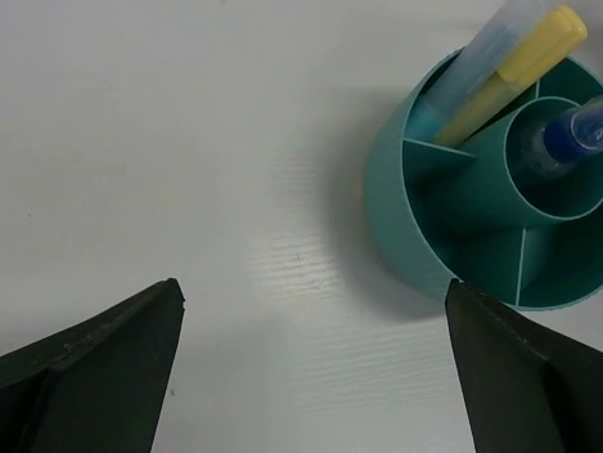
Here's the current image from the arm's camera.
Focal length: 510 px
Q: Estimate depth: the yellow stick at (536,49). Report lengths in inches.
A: Approximately 9.7 inches
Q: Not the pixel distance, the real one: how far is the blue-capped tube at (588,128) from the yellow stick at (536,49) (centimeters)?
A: Approximately 6.2 centimeters
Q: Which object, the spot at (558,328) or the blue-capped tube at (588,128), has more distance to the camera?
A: The spot at (558,328)
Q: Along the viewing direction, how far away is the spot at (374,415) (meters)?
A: Approximately 0.320 meters
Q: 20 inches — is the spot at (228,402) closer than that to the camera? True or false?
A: True
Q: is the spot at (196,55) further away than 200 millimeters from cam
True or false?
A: True
